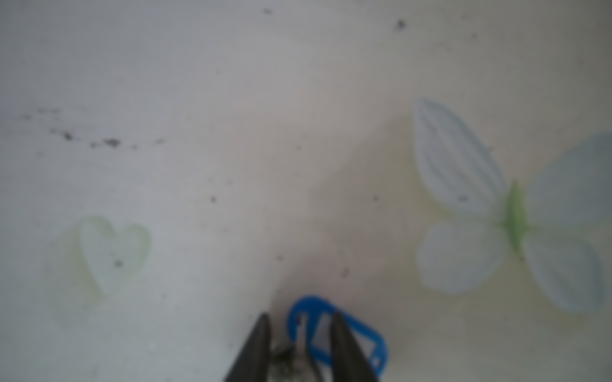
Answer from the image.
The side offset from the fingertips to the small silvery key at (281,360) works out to 0.3 inches to the left.
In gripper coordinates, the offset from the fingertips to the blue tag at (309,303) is 0.2 inches to the right, 0.1 inches up and 0.3 inches forward.
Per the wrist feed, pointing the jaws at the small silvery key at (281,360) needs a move down.
